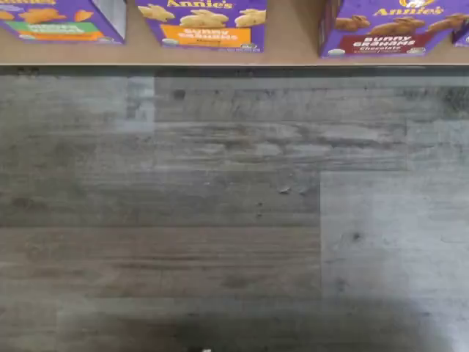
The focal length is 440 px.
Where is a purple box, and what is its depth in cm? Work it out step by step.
Position in the image: (215, 25)
Opposite edges: (149, 26), (264, 26)
Size in the image = 264 − 149 = 115 px
Physical size ≈ 13.4 cm
Distance = focal length × physical size ÷ size in the image = 440 × 13.4 ÷ 115 = 51.3 cm
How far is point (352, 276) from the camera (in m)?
0.639
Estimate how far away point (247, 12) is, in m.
0.468
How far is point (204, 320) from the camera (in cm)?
64.2
